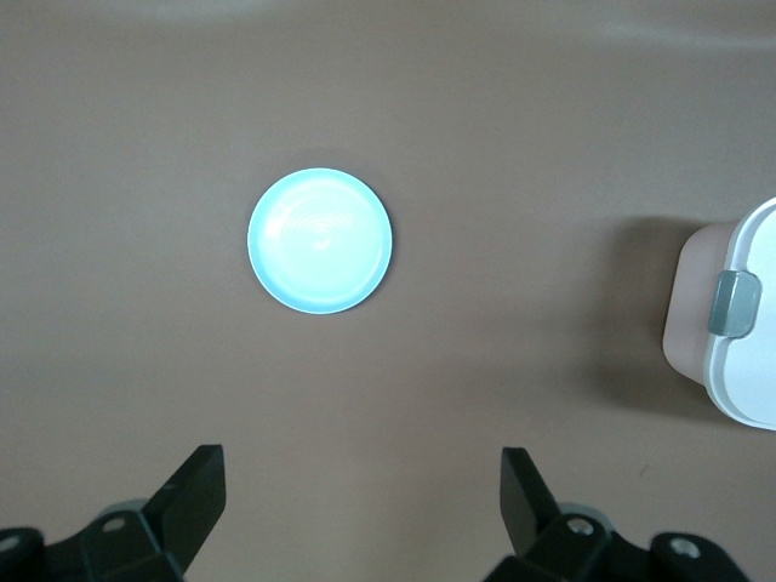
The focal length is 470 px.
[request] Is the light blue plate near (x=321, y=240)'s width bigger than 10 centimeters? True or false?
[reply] true
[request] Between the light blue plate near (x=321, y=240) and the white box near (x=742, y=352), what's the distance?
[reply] 48.1 centimeters
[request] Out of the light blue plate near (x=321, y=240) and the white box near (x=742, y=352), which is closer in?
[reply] the white box
